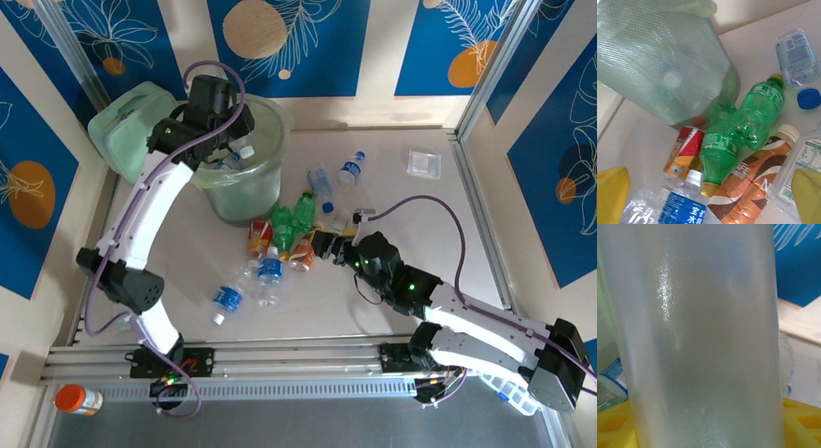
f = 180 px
Give the depth of the spot at pixel x=802, y=283 relative to the camera. A rough figure will do.
=> 45 cm
The spot at pixel x=819, y=365 is how far from the camera? A rough figure will do.
=> 63 cm
Looking at this photo, what's the depth of the spot at pixel x=607, y=369? A rough figure will do.
=> 30 cm
Work out how far the spot at pixel x=601, y=290 is from the camera's viewpoint. A rough figure will do.
=> 21 cm
